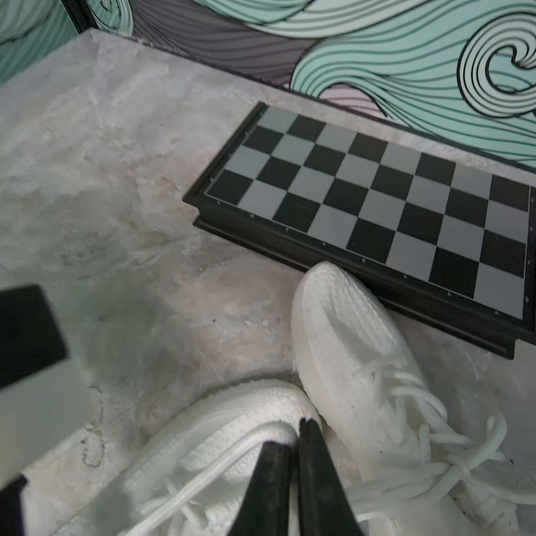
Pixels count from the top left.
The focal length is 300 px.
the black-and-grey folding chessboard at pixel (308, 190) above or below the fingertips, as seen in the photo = above
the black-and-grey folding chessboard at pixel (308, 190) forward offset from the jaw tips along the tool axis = 23.0 cm
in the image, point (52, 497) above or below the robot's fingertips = below
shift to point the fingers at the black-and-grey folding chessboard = right by 1.8 cm and up by 1.7 cm
